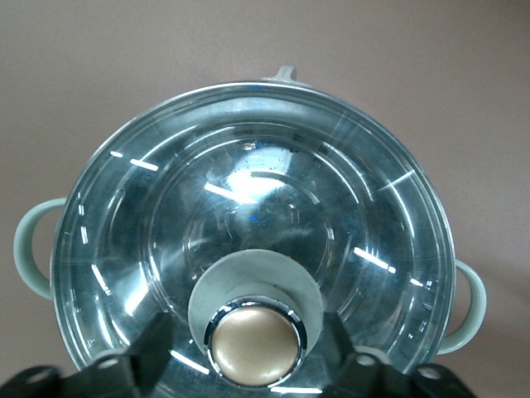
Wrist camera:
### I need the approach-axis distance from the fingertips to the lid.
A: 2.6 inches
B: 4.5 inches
A

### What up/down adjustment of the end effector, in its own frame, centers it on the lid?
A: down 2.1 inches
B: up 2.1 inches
B

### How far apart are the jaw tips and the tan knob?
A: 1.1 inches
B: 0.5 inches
A

